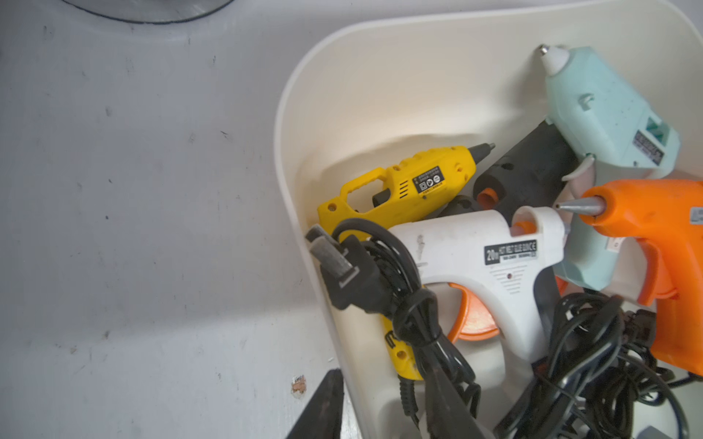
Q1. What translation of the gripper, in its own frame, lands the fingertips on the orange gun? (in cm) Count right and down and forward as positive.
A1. [+14.8, -3.9, +5.3]

